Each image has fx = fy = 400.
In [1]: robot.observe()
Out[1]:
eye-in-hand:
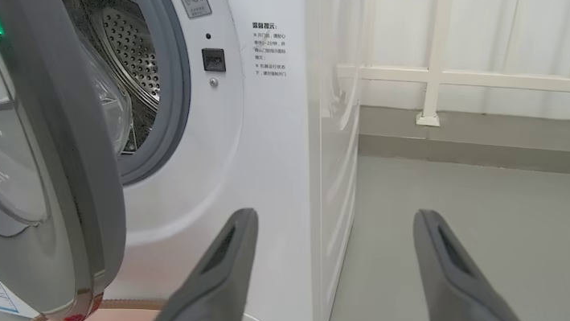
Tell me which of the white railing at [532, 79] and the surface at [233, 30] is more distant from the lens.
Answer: The white railing at [532, 79]
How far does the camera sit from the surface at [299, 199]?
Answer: 15.6 inches
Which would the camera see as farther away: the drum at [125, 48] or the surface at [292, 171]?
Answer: The drum at [125, 48]
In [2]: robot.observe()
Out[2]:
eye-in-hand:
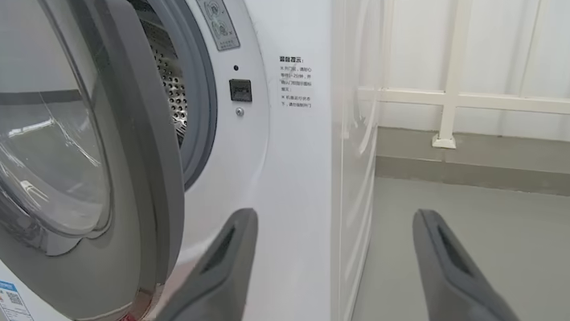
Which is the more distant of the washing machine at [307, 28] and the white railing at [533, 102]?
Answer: The white railing
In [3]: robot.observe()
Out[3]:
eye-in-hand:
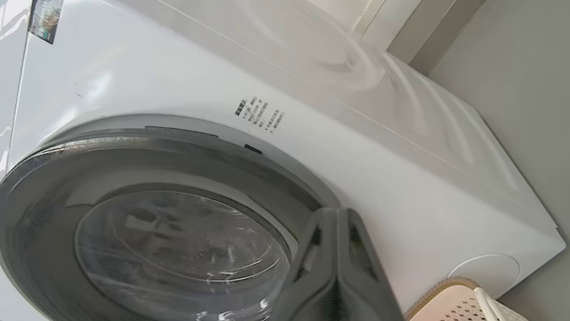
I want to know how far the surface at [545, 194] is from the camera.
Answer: 22.6 inches
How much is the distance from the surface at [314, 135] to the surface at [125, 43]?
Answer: 7.9 inches
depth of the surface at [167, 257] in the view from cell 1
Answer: 19.1 inches
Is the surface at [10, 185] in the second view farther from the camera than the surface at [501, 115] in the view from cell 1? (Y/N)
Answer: N
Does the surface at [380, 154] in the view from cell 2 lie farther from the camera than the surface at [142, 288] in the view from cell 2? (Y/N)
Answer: Y
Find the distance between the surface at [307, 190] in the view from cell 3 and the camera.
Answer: 16.1 inches
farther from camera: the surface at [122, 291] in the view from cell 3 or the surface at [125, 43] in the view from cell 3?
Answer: The surface at [122, 291] in the view from cell 3
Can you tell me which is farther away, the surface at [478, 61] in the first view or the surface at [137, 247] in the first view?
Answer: The surface at [478, 61] in the first view
